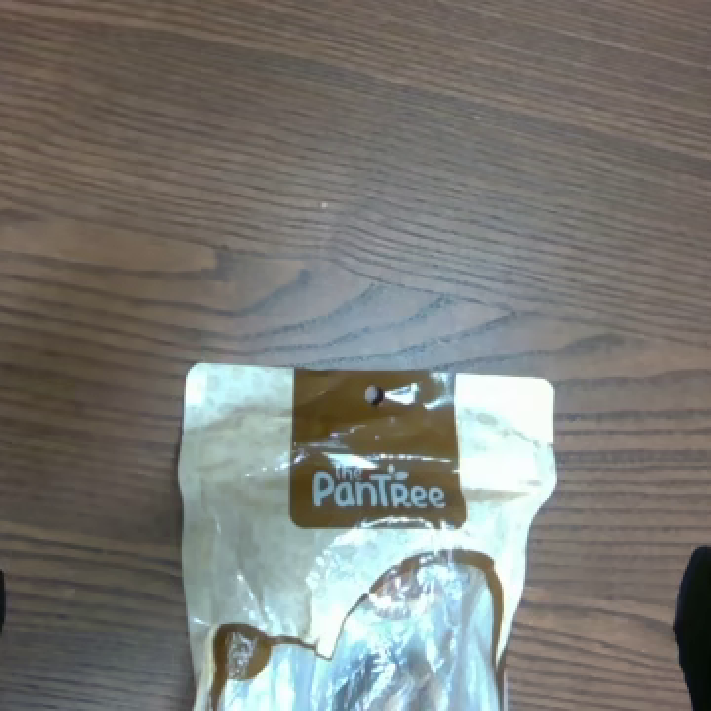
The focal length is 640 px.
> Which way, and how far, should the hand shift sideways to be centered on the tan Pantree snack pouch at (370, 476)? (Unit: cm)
It's 1.6 cm to the right.
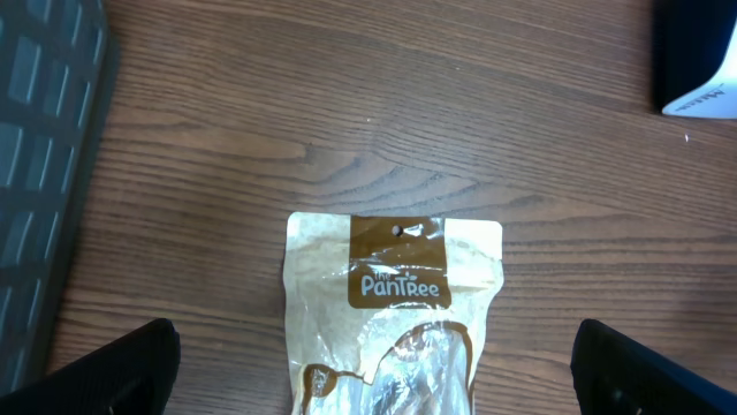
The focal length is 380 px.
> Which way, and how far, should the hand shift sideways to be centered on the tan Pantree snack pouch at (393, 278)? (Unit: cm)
It's 1.6 cm to the right.
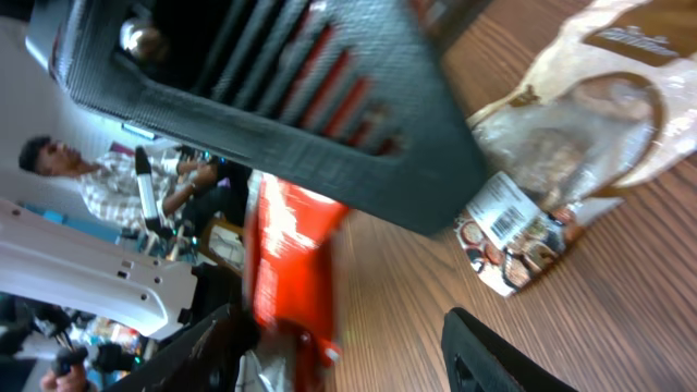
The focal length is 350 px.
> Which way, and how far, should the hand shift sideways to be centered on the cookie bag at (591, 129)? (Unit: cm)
It's 16.0 cm to the right.
